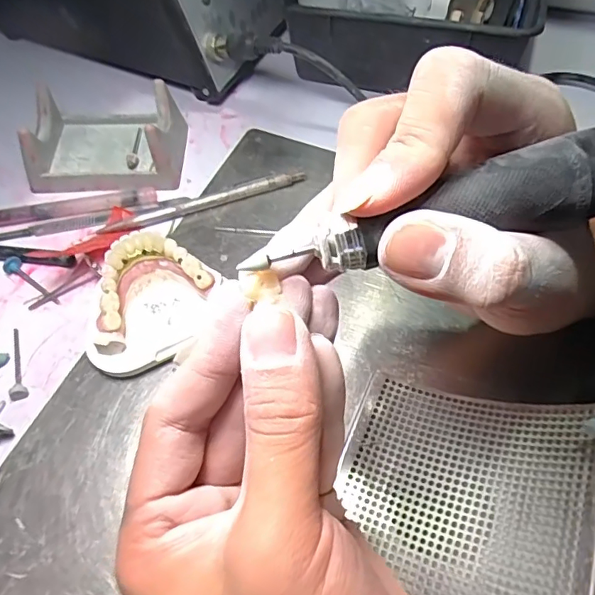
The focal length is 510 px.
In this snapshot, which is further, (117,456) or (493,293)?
(117,456)

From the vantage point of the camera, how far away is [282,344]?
0.140 meters

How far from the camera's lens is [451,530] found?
0.213m

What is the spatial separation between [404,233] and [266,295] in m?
0.043

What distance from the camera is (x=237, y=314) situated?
0.146 meters

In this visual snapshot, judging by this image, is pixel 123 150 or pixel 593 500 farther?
pixel 123 150

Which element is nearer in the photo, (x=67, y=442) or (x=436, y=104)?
(x=436, y=104)

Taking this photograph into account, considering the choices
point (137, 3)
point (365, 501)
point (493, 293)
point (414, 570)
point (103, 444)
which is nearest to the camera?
point (493, 293)

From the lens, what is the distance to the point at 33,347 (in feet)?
0.932

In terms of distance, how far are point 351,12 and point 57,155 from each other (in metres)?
0.224

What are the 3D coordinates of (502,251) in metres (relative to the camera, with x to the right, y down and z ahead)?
(0.051, -0.011, 0.128)

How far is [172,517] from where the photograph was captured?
0.142 metres

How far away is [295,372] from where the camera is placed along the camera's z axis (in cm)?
13.9

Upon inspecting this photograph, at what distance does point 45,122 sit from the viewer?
34.3 cm

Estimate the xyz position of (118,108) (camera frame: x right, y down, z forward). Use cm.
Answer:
(-14.2, -15.0, 40.8)

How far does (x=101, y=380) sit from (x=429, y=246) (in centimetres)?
20.5

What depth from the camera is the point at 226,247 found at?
31.8 centimetres

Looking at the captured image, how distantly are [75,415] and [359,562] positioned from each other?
0.616 feet

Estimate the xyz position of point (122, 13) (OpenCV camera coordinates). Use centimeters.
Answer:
(-12.3, -19.9, 35.8)

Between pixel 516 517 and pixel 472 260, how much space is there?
128 mm

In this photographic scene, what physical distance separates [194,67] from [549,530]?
0.349 m

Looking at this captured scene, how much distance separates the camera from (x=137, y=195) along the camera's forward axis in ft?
1.099

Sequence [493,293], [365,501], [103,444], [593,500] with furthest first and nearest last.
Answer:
[103,444] → [365,501] → [593,500] → [493,293]
